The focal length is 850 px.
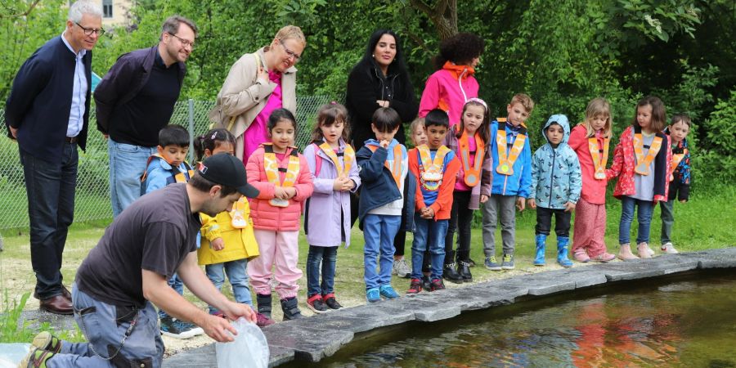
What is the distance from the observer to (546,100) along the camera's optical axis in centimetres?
1278

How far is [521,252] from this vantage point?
866cm

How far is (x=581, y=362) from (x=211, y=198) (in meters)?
2.49

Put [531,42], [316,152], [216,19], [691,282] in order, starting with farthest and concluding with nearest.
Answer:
[216,19] > [531,42] > [691,282] > [316,152]

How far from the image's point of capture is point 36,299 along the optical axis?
19.6ft

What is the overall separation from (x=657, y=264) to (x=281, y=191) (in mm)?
3705

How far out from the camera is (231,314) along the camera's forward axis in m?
3.86

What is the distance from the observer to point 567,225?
8.05m

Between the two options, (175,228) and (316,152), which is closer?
(175,228)

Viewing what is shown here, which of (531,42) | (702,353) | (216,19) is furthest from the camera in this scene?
(216,19)

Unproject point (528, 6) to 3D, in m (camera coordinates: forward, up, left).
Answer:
(12.84, 2.69, -2.43)

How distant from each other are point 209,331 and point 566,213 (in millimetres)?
5100

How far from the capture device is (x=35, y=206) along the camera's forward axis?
5.48 meters

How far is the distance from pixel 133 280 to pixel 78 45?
2.38m

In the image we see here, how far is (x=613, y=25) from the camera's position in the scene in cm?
934

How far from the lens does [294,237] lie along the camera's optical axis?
5.88 m

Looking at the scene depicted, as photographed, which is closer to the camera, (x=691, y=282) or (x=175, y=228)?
(x=175, y=228)

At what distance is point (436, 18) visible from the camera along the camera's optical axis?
35.3ft

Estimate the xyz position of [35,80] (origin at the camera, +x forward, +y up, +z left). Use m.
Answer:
(5.40, 0.66, 2.11)

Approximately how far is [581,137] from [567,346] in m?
3.45

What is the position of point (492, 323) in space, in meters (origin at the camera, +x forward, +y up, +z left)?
(5.87, -0.96, -0.86)

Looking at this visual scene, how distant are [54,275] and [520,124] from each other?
4.22 m
